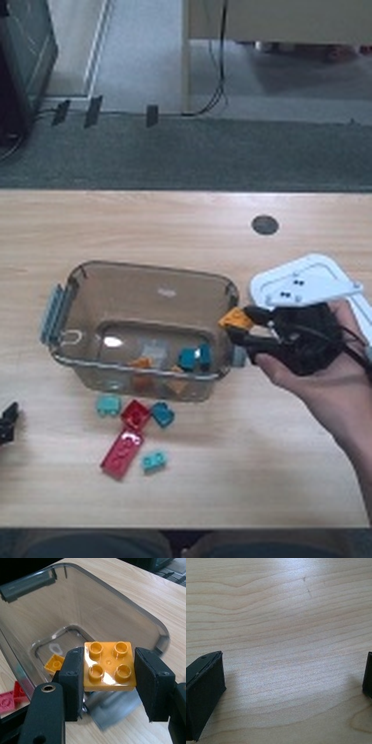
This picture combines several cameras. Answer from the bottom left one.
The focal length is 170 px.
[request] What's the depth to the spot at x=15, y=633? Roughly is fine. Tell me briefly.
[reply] The spot at x=15, y=633 sits 12 inches from the camera.
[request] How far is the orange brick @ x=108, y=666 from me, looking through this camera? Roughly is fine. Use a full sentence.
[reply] The distance from the camera to the orange brick @ x=108, y=666 is 4 inches.
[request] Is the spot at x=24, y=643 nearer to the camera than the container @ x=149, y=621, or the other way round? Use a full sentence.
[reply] For the container @ x=149, y=621 versus the spot at x=24, y=643, closer to the camera is the container @ x=149, y=621.
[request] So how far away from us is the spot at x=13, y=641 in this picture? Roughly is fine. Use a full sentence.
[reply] In this image, the depth of the spot at x=13, y=641 is roughly 10 inches.
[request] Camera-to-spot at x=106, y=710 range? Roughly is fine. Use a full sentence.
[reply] From the lens, the spot at x=106, y=710 is about 6 inches away.
